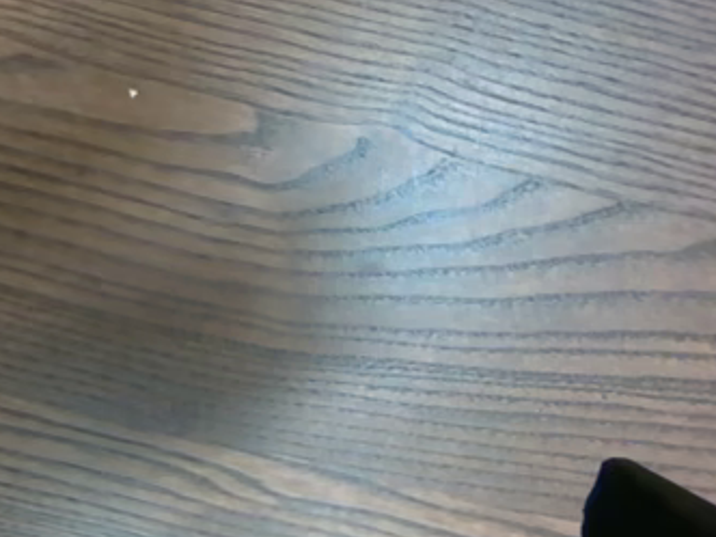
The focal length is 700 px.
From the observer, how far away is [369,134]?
24.8 cm

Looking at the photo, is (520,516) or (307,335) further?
(520,516)

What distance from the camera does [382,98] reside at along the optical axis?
0.247 metres

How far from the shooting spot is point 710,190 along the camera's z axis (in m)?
0.270

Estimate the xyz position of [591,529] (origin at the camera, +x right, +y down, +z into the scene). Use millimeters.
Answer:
(31, 35, 103)

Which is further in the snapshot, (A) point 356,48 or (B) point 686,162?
(B) point 686,162

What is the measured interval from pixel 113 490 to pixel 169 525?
0.081 feet

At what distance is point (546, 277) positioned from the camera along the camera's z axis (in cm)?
26.6

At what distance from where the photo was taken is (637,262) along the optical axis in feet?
0.886

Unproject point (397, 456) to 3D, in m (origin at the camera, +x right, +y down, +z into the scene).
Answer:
(0.013, 0.069, 0.267)

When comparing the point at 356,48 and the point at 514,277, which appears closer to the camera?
the point at 356,48

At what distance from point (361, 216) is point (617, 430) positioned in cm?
12.4

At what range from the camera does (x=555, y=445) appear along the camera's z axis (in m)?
0.276

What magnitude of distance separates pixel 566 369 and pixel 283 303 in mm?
106

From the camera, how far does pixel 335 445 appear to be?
0.263 metres

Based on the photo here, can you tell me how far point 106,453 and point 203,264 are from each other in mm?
80

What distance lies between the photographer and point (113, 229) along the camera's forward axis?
239 millimetres

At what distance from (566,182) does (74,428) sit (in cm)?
19.8

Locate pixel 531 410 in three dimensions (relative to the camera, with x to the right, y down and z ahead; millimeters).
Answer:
(62, 52, 272)

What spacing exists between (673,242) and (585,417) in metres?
0.070

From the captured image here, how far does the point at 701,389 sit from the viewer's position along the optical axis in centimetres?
28.1
